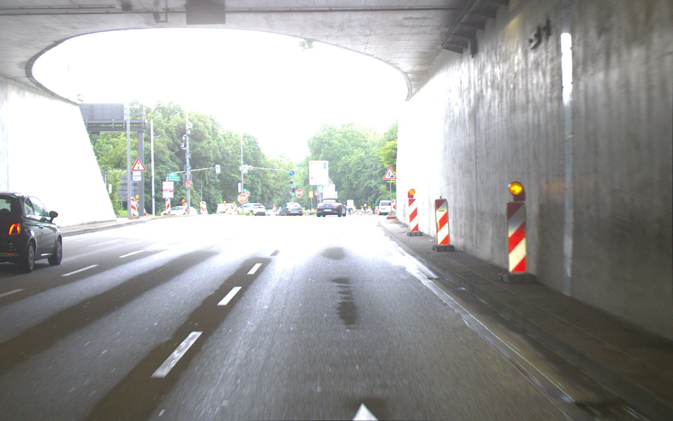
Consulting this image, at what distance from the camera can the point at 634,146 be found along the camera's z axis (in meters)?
12.2

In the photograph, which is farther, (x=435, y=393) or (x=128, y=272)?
(x=128, y=272)

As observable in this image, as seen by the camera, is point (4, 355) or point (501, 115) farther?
point (501, 115)

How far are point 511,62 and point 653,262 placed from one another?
9611mm

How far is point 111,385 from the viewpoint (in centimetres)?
938

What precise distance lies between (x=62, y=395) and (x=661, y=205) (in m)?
5.82

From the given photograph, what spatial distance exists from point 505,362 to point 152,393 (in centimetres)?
318

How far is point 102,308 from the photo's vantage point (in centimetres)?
1509

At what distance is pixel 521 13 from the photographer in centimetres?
1934

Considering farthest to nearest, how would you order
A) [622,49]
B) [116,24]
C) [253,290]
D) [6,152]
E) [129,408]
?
[6,152], [116,24], [253,290], [622,49], [129,408]

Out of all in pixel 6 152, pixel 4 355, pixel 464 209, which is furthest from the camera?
pixel 6 152

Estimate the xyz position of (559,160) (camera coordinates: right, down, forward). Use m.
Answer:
(3.08, -0.62, 16.36)

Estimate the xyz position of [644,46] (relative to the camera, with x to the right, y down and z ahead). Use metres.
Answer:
(3.06, -1.56, 11.85)

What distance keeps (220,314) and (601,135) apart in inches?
195

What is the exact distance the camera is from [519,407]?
826cm

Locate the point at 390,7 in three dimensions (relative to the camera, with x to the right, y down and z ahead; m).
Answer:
(1.12, -3.96, 24.07)

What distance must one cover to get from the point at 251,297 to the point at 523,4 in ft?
21.6

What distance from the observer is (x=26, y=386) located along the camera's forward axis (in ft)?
30.8

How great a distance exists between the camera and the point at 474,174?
26876 millimetres

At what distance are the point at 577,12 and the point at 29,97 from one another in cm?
2706

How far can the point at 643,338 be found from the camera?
35.1 feet

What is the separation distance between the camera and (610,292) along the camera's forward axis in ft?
43.4

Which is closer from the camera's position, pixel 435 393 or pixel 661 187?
pixel 435 393
